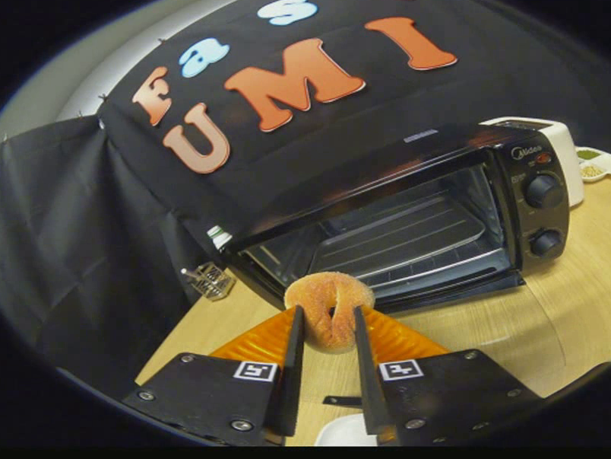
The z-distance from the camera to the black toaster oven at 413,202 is 399 millimetres.
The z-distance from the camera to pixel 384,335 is 102 millimetres.
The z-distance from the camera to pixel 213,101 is 690 millimetres.
